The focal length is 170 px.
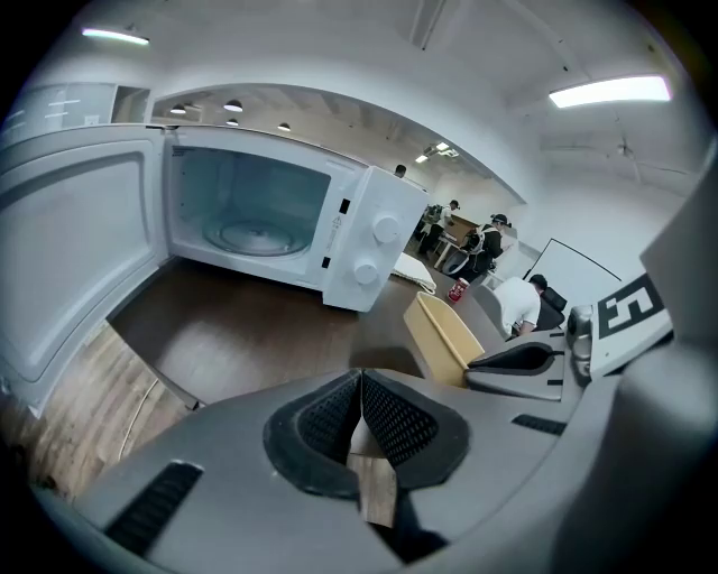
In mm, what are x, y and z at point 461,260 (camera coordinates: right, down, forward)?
(1548, -395, 2330)

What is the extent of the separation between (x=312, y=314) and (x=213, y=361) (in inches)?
6.80

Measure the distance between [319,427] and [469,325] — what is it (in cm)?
58.9

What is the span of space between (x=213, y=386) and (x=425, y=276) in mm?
701

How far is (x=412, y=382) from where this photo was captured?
8.0 centimetres

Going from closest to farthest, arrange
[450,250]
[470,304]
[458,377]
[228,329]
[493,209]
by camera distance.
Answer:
[458,377]
[228,329]
[470,304]
[493,209]
[450,250]

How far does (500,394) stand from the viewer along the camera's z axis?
107 mm

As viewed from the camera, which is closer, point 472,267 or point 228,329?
point 228,329

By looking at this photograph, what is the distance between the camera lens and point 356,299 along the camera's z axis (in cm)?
31.2

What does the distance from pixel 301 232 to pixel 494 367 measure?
19.07 inches

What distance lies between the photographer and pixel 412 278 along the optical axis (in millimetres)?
596

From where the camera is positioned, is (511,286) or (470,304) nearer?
(470,304)

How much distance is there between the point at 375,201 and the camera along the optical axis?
0.214 meters

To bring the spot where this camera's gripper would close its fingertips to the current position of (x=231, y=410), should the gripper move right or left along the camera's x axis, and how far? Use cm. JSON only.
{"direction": "left", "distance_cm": 5.9}

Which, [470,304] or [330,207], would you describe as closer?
[330,207]

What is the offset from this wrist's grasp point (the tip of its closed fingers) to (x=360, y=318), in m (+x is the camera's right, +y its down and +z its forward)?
(-0.006, 0.013, 0.230)

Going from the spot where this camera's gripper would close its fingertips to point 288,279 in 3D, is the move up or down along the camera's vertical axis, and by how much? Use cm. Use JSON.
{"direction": "up", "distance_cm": 6.6}

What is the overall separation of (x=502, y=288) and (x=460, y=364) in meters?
1.582

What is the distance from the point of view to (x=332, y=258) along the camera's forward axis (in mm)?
283

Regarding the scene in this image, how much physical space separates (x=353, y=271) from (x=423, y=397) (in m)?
0.225

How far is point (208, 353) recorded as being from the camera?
0.551 feet

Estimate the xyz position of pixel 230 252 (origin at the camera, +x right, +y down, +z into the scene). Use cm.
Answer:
(-24.0, -6.3, 26.7)

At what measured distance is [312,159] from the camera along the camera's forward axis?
0.197 m

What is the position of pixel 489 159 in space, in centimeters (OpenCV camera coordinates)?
(197.0, -193.1, 182.1)

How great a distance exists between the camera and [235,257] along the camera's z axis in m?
0.266

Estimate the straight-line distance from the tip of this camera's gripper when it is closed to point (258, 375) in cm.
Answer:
16.4

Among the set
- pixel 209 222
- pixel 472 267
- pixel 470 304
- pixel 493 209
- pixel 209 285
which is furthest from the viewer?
pixel 493 209
